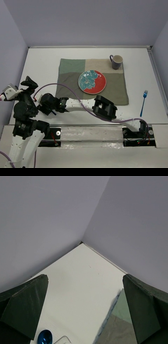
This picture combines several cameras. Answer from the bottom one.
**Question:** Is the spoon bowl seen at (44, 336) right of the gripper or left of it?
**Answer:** I'm going with left.

